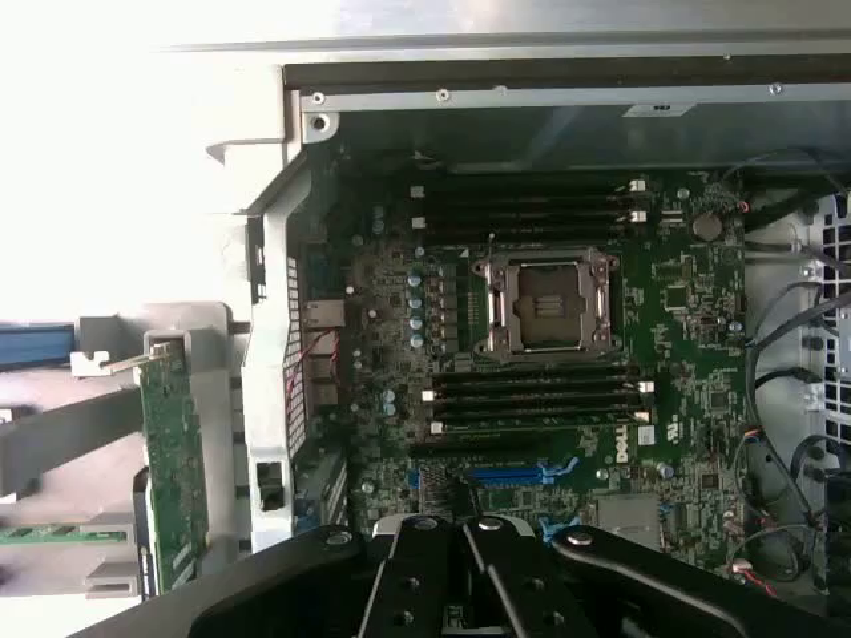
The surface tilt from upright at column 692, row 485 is 88°.
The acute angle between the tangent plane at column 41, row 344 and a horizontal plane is 89°.
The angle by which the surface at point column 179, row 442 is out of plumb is 1°.
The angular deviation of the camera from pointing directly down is 1°.
